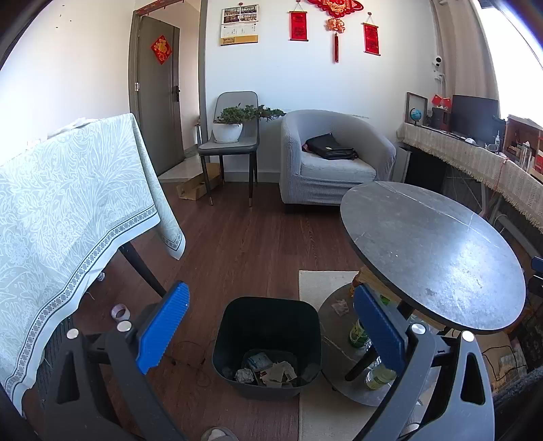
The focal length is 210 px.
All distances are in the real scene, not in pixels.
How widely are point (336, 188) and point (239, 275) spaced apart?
756 millimetres

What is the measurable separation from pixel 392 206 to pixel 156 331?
1.493 feet

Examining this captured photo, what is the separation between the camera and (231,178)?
188.9cm

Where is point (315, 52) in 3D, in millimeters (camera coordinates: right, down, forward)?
(373, -1391, 1228)

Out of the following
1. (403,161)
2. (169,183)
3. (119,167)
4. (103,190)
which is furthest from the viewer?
(169,183)

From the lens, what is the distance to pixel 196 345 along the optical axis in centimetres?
62.2

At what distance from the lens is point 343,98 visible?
1.422m

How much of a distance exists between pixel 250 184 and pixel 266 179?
1.550ft

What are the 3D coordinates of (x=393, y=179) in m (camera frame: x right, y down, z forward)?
(1.130, -0.414, 1.627)

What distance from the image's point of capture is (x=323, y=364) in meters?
0.469

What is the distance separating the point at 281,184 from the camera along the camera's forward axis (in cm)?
127.7

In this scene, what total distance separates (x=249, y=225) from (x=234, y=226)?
9.1 centimetres

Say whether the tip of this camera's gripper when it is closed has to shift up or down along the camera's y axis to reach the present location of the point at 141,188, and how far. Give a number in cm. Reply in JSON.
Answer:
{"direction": "up", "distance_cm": 12.0}

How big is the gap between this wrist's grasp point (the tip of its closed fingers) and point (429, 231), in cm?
35.2

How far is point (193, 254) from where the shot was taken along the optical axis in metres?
1.045

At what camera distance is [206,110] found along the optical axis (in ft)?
5.153

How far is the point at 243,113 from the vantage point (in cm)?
121.4

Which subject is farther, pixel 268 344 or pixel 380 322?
pixel 268 344

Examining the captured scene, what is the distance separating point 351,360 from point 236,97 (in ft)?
5.876

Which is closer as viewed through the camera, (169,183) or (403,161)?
(403,161)

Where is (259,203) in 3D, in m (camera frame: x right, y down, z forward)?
(-0.073, -0.161, 1.538)

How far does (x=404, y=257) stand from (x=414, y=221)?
134 mm

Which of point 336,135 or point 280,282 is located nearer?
point 280,282

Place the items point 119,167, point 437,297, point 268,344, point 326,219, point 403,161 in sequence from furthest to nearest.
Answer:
point 403,161
point 326,219
point 268,344
point 119,167
point 437,297

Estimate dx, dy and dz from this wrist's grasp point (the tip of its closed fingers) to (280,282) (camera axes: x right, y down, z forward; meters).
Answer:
(0.046, 0.221, 0.766)

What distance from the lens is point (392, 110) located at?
1402 millimetres

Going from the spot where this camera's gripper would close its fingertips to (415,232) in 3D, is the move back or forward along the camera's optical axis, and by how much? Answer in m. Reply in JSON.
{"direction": "forward", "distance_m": 0.176}
